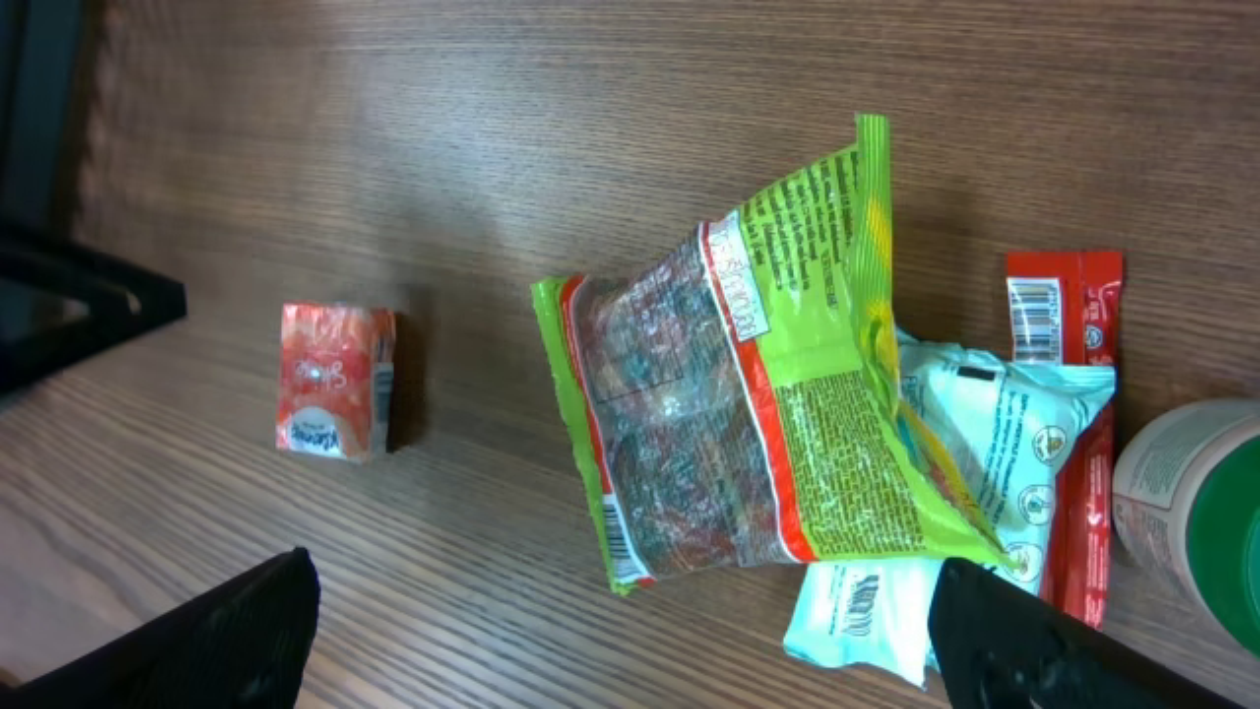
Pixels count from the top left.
Edge to edge, how wide is the red-orange packet at (335, 335)? (in cm) Round it. -> 5 centimeters
Next: the green packet at (758, 459) or the green lid at (1223, 530), which is closer to the camera? -> The green lid
What is the direct line distance between the red-orange packet at (335, 335) and the green packet at (758, 459)? (in cm) Round it. -> 20 centimeters
depth of the red-orange packet at (335, 335)
(in cm) Round it. -> 30 centimeters
